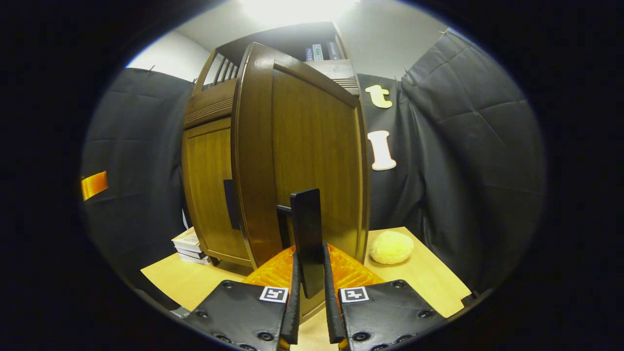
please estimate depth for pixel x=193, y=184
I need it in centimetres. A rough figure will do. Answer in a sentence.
Pixel x=193, y=184 is at a depth of 39cm.
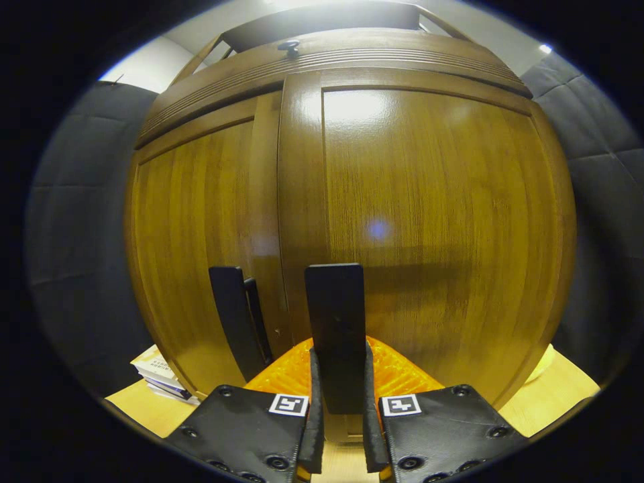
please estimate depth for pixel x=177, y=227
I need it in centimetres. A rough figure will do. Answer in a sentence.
Pixel x=177, y=227 is at a depth of 19cm.
